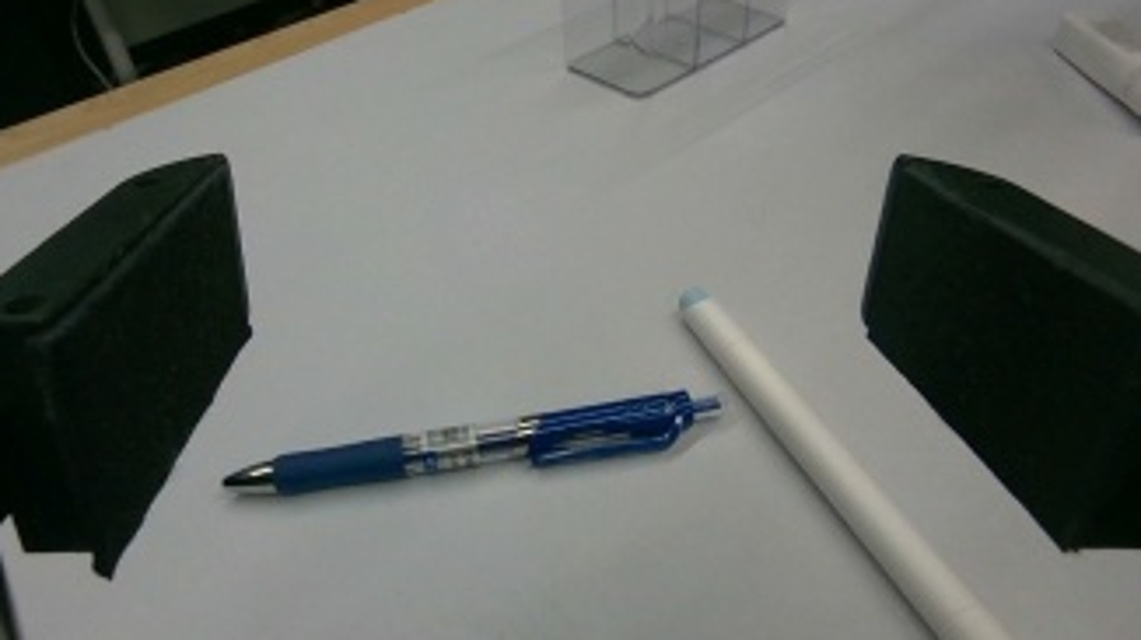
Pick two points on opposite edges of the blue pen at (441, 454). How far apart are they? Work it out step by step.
Physical span ≈ 14.7 cm
Opposite edges: (229, 486), (714, 413)
Apparent span = √((714 - 229)² + (486 - 413)²) = 490 px
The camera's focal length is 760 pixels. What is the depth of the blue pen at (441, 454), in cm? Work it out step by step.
Depth = focal length · physical span / apparent span = 760 · 14.7 / 490 = 22.8 cm
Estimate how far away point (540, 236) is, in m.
0.312
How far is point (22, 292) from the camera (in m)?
0.067
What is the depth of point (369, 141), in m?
0.390
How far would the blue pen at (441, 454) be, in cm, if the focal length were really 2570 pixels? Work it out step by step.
Depth = focal length · physical span / apparent span = 2570 · 14.7 / 490 = 77.1 cm
